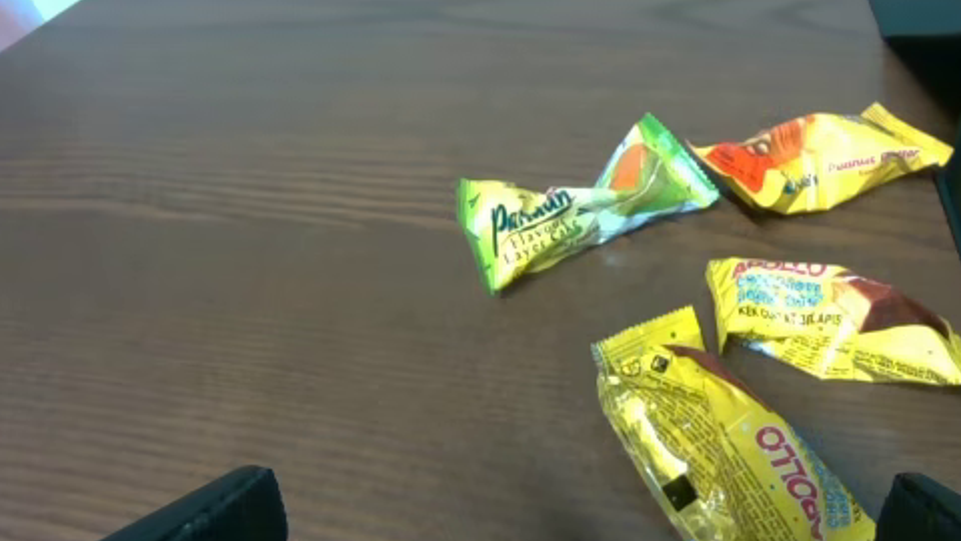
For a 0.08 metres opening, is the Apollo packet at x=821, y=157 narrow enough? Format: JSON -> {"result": true}
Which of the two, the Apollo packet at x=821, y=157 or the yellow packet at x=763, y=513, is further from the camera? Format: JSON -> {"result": "Apollo packet"}
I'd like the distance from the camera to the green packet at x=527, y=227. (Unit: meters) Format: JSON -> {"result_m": 0.293}
